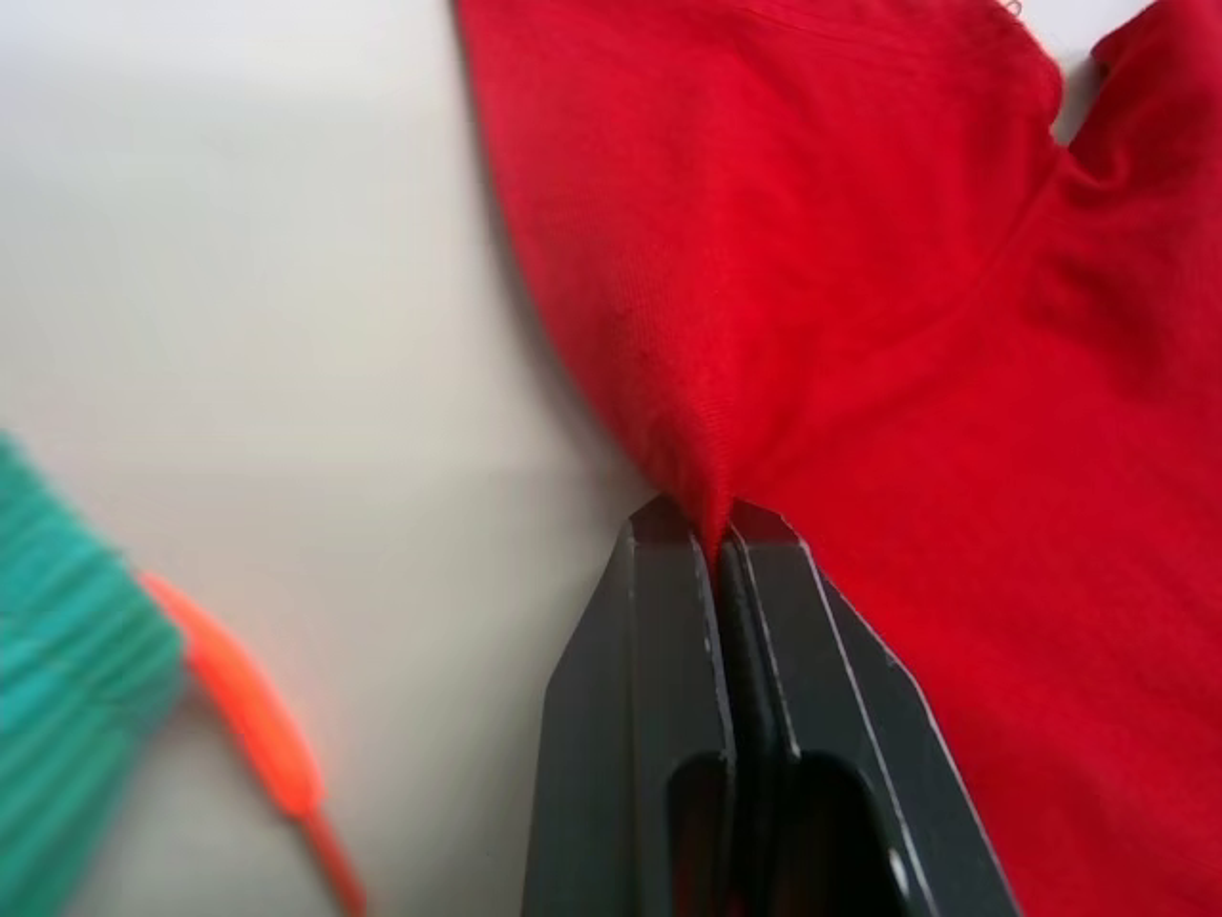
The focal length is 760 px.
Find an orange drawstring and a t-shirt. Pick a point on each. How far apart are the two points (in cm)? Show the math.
Orange drawstring: pixel (218, 660), depth ~ 7.9 cm
T-shirt: pixel (829, 277), depth ~ 12.4 cm
Difference across the image ~ 9.3 cm
Depth difference = 12.4 - 7.9 = 4.5 cm
Straight-line distance = sqrt(difference across the image**2 + depth difference**2) = sqrt(9.3**2 + 4.5**2) = 10.3 cm
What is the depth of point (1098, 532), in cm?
11.1
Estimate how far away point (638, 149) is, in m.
0.12
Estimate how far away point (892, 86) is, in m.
0.16
